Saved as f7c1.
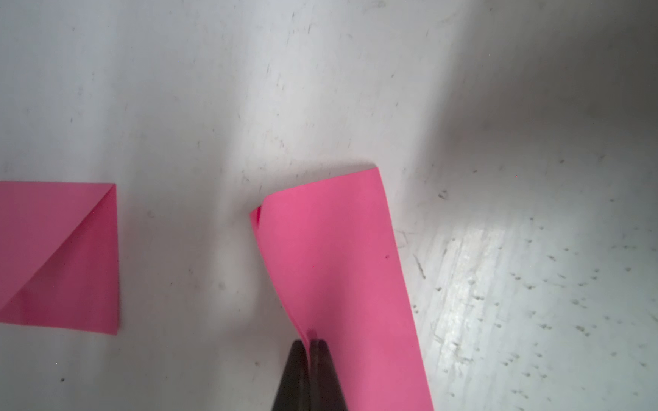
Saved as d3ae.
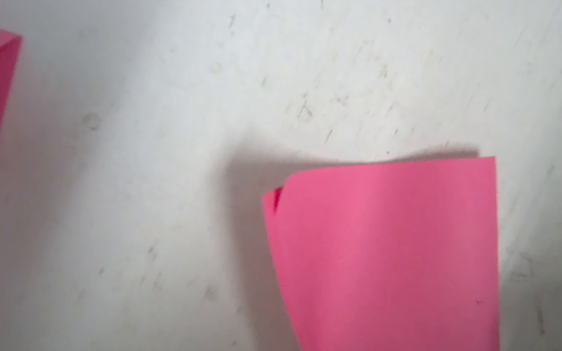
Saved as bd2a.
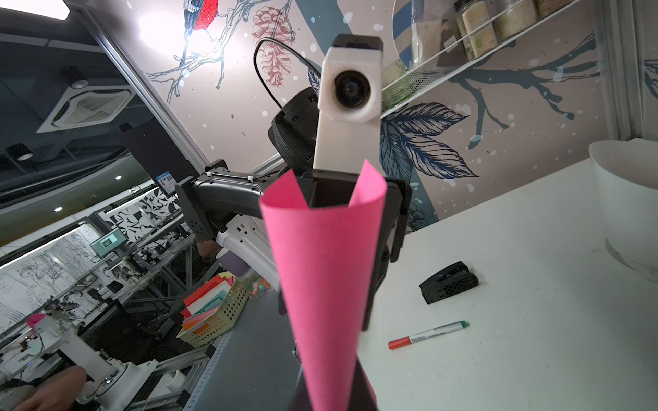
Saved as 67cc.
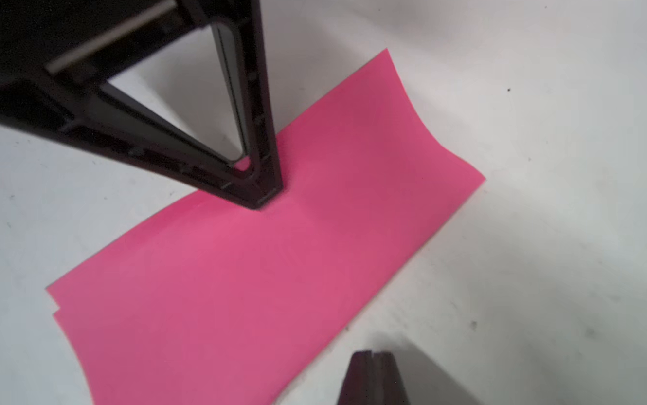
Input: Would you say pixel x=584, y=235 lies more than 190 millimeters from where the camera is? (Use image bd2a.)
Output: Yes
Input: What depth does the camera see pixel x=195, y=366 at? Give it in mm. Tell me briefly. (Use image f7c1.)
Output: 127 millimeters from the camera.
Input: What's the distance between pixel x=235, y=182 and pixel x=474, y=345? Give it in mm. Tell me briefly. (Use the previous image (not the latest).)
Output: About 437 millimeters, straight-line.
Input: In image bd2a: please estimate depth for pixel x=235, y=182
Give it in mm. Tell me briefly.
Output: Close to 329 millimeters.
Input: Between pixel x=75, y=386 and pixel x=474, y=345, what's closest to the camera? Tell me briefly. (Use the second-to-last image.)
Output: Looks like pixel x=474, y=345.
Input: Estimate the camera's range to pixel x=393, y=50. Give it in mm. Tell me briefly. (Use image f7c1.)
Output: Estimated at 111 millimeters.
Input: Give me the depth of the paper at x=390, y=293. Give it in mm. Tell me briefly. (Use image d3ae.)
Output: The paper at x=390, y=293 sits about 85 millimeters away.
